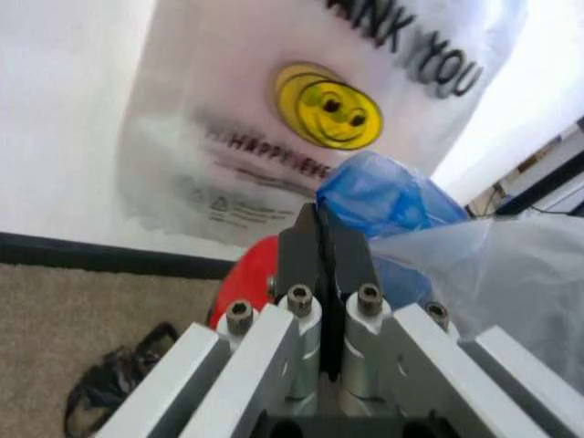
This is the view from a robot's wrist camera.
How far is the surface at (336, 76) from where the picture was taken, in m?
About 0.286 m.

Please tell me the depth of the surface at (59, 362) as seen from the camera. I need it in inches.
About 15.2 in.

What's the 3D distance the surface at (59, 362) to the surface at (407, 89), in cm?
About 49.8 cm.

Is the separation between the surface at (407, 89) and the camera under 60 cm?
Yes.

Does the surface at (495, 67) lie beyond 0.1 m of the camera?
Yes.

